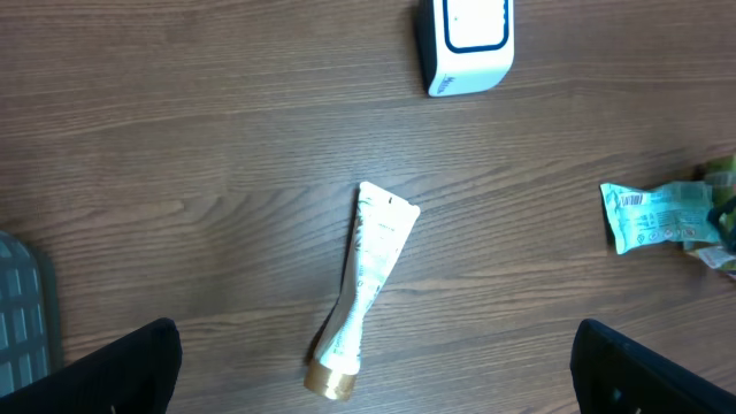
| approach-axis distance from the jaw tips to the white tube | 281 mm. |
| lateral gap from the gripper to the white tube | Right by 18 mm. |
